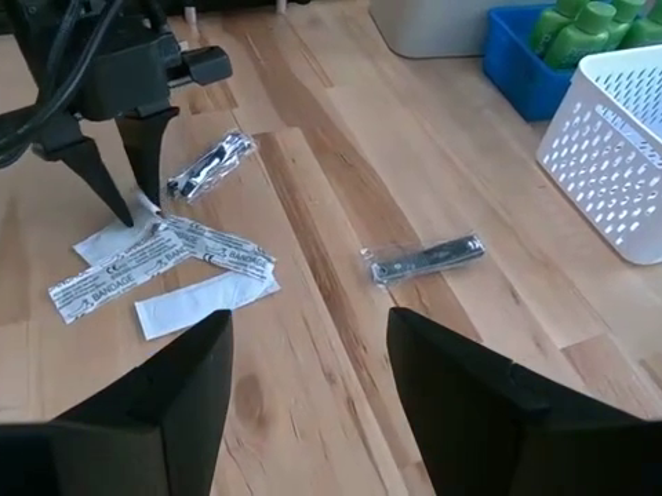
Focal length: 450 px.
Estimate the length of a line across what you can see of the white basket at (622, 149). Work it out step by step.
Actual span ≈ 15.6 cm
Edge pixels: (622, 51), (622, 255)
Span in the image = 255 - 51 = 204 px
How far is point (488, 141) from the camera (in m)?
0.401
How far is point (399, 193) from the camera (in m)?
0.358
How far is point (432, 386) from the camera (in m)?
0.082
